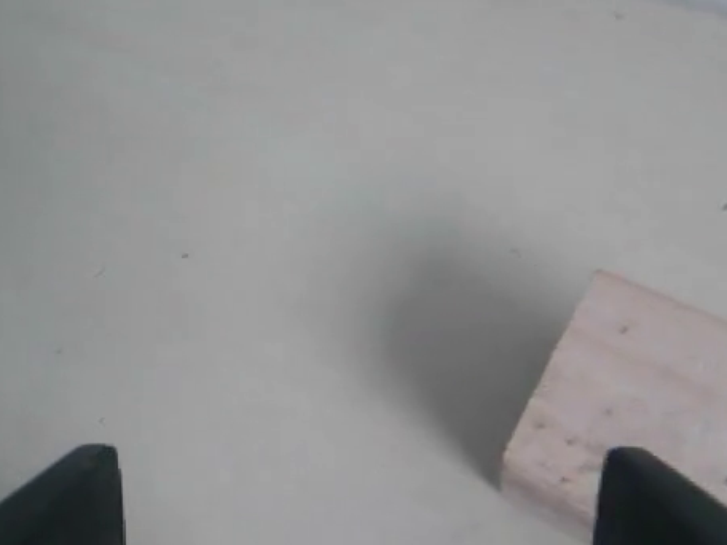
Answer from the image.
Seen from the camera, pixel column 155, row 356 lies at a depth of 292 mm.
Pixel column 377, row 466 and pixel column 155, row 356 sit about 93 mm from each other.
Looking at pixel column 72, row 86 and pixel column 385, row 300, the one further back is pixel column 72, row 86.
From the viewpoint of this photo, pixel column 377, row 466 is 263 mm away.
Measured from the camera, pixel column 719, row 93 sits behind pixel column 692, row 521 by 200 mm.
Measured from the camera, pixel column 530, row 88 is 307 mm away.
